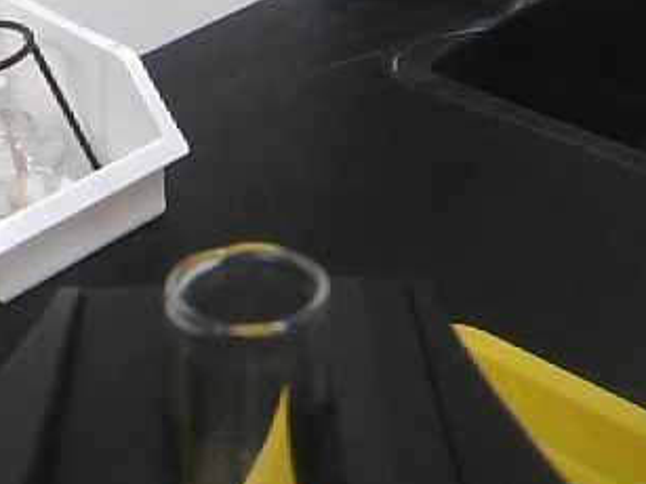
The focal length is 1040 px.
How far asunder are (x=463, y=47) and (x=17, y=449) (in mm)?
824

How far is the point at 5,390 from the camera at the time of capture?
0.103 metres

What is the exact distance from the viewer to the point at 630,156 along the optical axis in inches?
28.81

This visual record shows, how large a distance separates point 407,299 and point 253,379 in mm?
24

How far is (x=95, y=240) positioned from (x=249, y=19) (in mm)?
353

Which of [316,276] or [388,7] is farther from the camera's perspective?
[388,7]

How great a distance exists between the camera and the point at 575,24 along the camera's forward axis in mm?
991

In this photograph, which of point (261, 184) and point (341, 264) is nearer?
point (341, 264)

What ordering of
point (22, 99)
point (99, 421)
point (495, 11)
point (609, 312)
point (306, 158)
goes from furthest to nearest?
point (495, 11) → point (306, 158) → point (22, 99) → point (609, 312) → point (99, 421)

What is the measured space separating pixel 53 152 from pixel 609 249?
1.244 ft

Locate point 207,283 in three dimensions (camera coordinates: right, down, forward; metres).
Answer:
(-0.013, 0.005, 0.116)

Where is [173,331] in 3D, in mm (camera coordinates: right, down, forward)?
(-16, 9, 110)

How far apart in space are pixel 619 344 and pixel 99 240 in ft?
1.061

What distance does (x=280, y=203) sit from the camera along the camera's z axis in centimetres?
71.6

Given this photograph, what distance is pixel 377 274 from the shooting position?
0.650 metres

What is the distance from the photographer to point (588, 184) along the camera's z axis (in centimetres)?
71.0

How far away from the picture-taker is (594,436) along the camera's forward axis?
522mm

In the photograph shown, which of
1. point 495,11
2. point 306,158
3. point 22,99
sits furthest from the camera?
point 495,11

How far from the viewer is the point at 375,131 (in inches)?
30.82

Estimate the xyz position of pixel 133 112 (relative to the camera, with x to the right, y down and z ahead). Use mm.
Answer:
(-126, -86, 684)

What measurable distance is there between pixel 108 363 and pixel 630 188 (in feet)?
2.076

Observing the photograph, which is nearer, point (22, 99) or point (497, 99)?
point (22, 99)

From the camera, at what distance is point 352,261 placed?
2.164 feet
